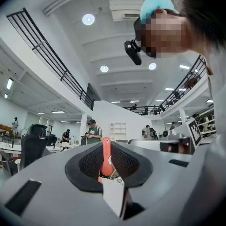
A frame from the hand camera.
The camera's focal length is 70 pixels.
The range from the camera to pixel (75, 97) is 2.68m.
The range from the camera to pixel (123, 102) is 7.65m.
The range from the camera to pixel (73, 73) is 2.76m.
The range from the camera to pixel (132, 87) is 5.95m.
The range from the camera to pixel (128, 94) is 6.89m.
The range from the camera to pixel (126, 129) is 3.90m.
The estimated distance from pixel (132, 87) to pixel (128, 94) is 1.07m.
